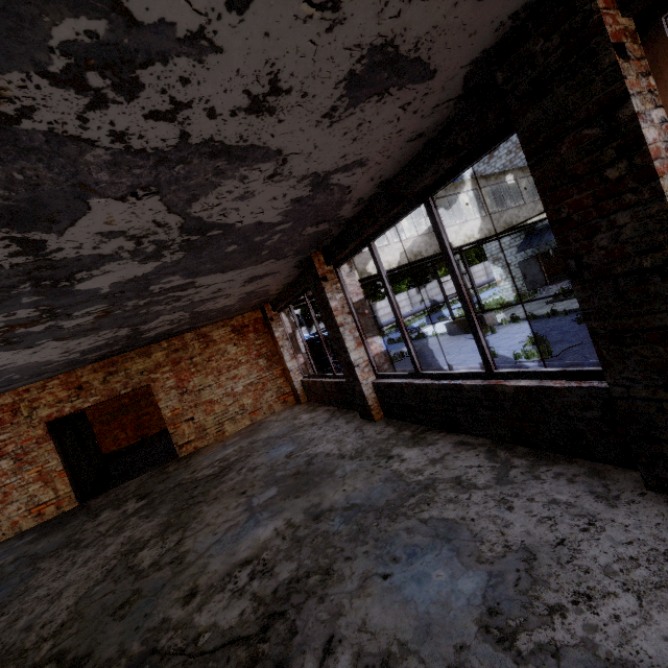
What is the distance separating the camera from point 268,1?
4.40 ft

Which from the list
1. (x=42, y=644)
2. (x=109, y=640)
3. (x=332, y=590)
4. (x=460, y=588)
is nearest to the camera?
(x=460, y=588)

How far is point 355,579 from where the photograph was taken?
2580 mm

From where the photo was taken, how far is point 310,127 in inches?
89.4

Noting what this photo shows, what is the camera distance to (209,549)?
384 cm

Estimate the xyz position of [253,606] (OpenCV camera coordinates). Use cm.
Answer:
(-66, 221, 271)

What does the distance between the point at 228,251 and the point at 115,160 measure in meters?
2.21

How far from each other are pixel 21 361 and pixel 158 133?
19.5ft

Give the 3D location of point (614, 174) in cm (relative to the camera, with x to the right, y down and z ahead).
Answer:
(162, -92, 193)

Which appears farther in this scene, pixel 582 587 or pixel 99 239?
pixel 99 239

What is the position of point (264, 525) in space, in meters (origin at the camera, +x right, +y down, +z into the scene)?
(-0.81, 2.24, 3.90)

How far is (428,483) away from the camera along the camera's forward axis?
3477mm

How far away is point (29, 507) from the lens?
7.91m

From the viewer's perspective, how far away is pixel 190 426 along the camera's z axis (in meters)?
9.41

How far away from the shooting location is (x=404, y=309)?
141ft

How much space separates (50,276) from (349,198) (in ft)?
9.98

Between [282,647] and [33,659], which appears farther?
[33,659]

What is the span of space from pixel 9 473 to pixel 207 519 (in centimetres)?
670

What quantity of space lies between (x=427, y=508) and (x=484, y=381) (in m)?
1.50

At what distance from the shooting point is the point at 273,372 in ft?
34.4

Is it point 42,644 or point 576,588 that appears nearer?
point 576,588

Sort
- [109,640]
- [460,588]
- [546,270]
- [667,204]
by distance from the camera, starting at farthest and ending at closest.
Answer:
1. [546,270]
2. [109,640]
3. [460,588]
4. [667,204]

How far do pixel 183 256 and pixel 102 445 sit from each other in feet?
54.6
